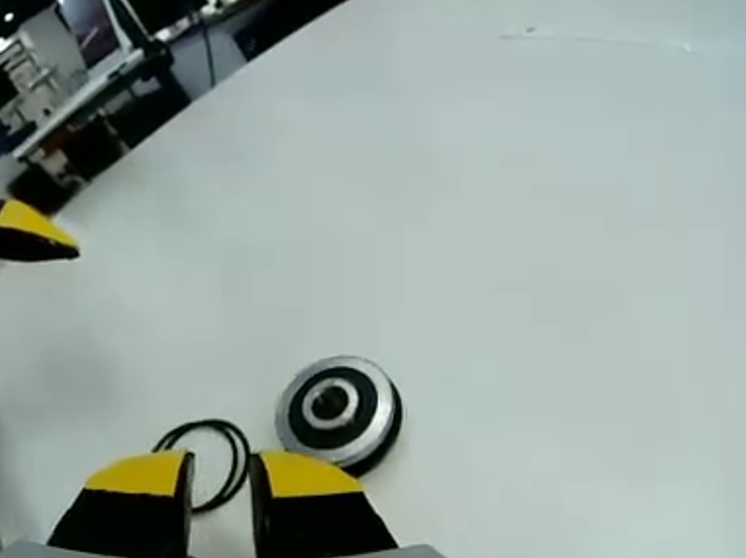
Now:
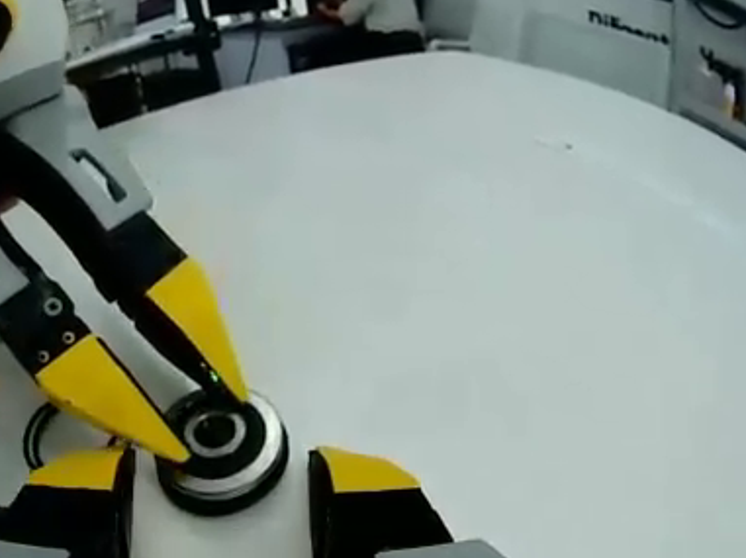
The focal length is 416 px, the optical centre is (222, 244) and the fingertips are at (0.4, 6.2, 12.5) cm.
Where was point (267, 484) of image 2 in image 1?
[386, 442]
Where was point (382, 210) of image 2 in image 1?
[382, 156]
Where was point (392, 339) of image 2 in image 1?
[435, 270]
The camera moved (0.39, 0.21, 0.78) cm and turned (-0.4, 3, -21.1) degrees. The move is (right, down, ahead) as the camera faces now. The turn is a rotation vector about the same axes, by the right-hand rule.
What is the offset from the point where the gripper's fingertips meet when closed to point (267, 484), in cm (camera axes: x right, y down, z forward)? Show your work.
Same point in image 1: (386, 442)
Lens distortion: too large to triangulate
Depth ≈ 11.0 cm
Right of the camera ≈ 1.3 cm
Down from the camera ≈ 7.2 cm
From the fingertips = (right, down, depth) - fingertips = (1.3, 7.2, 11.0) - (0.4, 6.2, 12.5) = (0.9, 1.0, -1.5) cm
Would the fingertips close on that exact spot? maybe
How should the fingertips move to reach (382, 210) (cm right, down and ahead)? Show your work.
Same point in image 1: (382, 156)
Lens distortion: small
Corrected for the turn = (382, 156) rotated by (0.4, -3, 21.1) degrees = (379, 213)
Disparity in x = 379 - 382 = -3 px, too small to triangulate
Depth ≈ 25.9 cm
Right of the camera ≈ 10.5 cm
Down from the camera ≈ -2.3 cm
From the fingertips = (right, down, depth) - fingertips = (10.5, -2.3, 25.9) - (0.4, 6.2, 12.5) = (10.1, -8.5, 13.4) cm
Would the fingertips close on that exact spot? no
